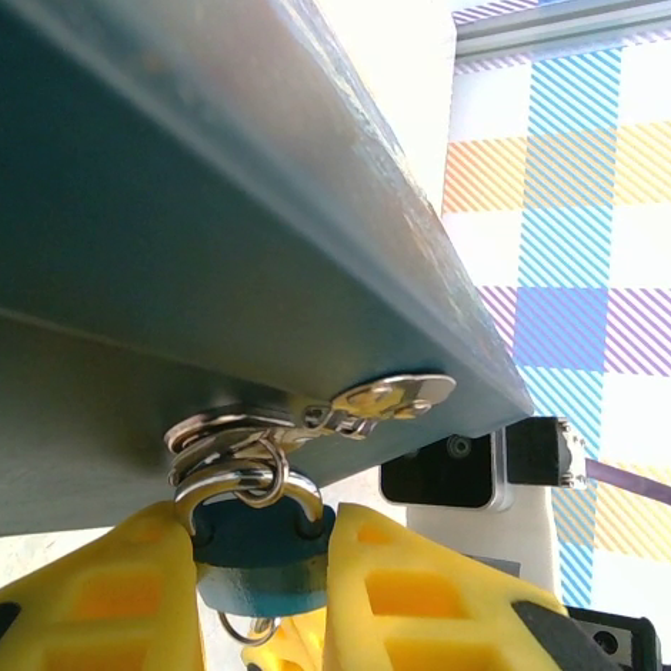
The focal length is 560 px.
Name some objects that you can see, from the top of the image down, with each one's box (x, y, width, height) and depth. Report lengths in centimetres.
1. metal hasp latch: [166, 374, 289, 271], 9.0 cm
2. metal key ring: [168, 428, 96, 57], 8.2 cm
3. metal key ring: [234, 434, 56, 74], 8.4 cm
4. metal key ring: [174, 460, 150, 80], 8.1 cm

